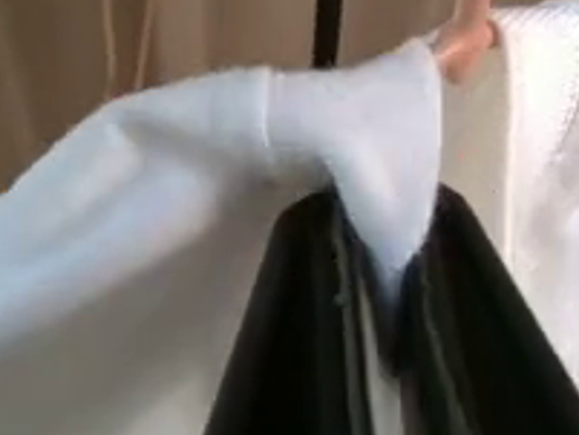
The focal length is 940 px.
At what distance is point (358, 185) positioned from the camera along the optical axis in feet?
0.405

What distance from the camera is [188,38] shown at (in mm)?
867

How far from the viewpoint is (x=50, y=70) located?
0.820 m

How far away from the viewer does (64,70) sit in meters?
0.827

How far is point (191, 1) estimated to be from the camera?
33.01 inches

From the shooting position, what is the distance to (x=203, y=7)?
33.50 inches
